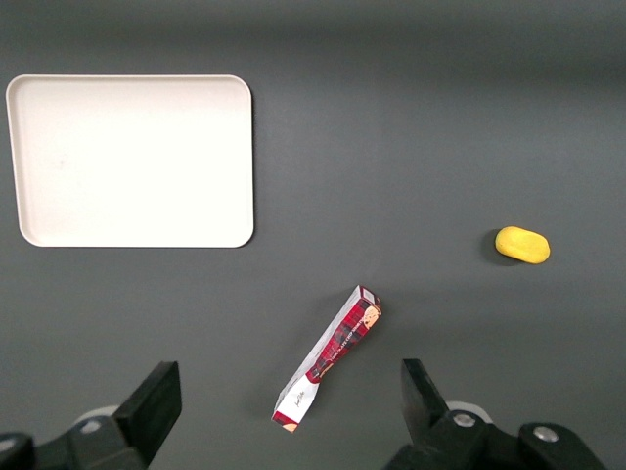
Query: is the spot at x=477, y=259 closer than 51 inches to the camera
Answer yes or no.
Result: yes
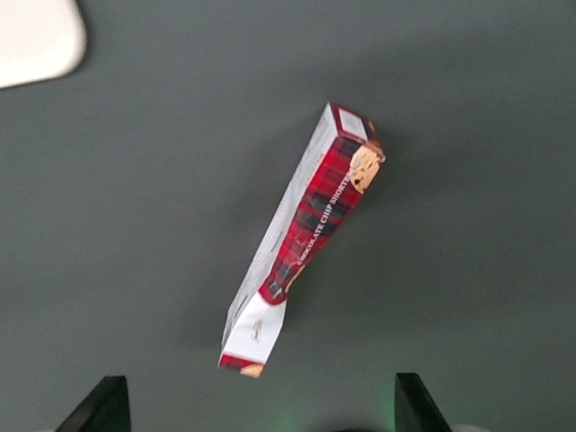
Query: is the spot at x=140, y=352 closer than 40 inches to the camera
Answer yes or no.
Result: yes
